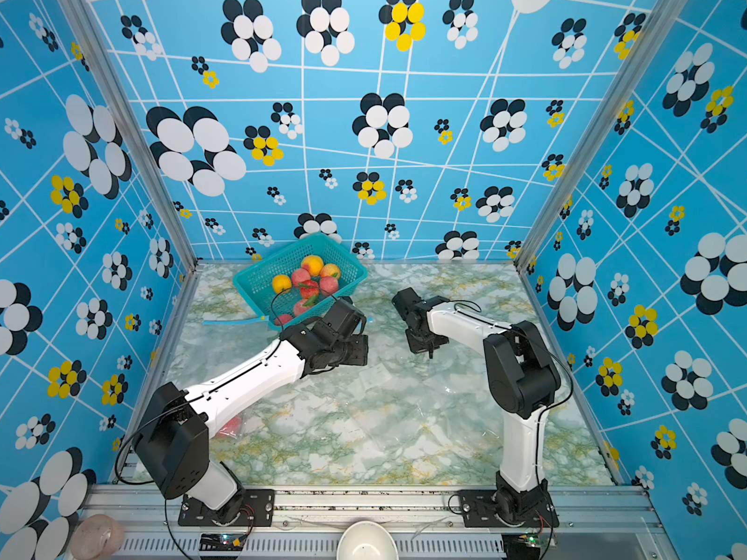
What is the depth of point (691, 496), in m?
0.673
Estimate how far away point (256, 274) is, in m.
1.090
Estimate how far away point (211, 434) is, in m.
0.453
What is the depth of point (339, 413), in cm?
89.3
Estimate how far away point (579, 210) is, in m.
0.975
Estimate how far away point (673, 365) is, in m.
0.711
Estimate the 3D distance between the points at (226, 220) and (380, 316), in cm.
59.1
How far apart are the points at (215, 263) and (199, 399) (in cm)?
86.3
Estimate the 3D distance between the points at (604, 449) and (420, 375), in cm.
48.7
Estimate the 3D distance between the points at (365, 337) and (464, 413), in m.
0.366
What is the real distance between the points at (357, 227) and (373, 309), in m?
0.287
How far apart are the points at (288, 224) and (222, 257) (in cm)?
29.8
